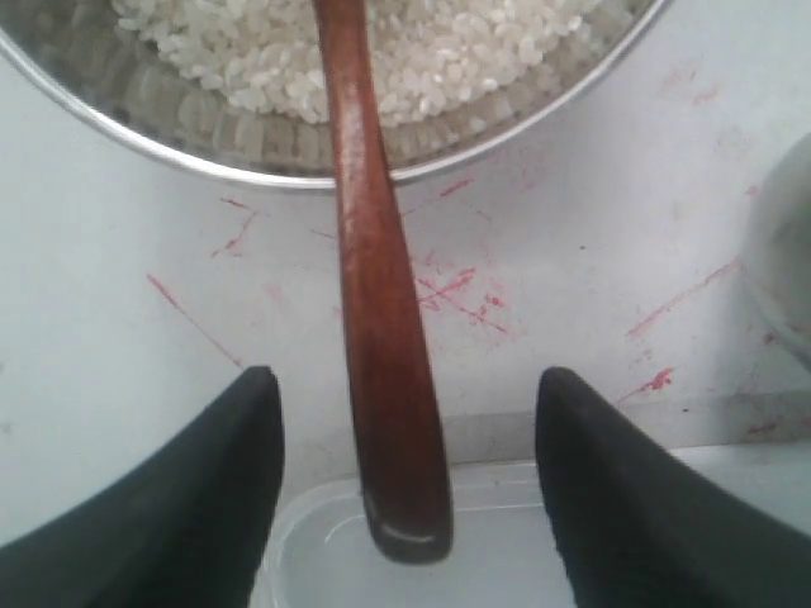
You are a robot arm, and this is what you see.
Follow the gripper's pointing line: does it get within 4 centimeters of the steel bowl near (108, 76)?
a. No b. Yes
a. No
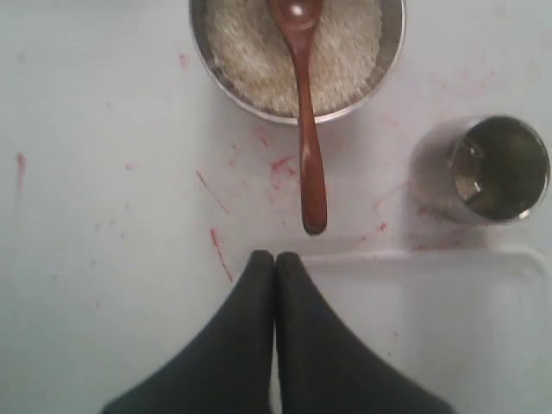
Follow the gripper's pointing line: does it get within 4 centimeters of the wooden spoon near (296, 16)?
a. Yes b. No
b. No
